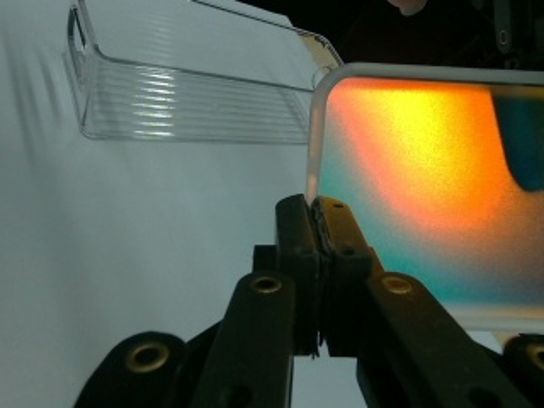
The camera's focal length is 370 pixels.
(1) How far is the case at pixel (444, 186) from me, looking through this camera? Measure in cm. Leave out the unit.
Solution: 12.0
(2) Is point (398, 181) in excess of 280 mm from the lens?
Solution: No
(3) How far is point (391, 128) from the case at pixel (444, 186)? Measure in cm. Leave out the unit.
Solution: 2.6
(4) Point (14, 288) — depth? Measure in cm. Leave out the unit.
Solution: 19.6
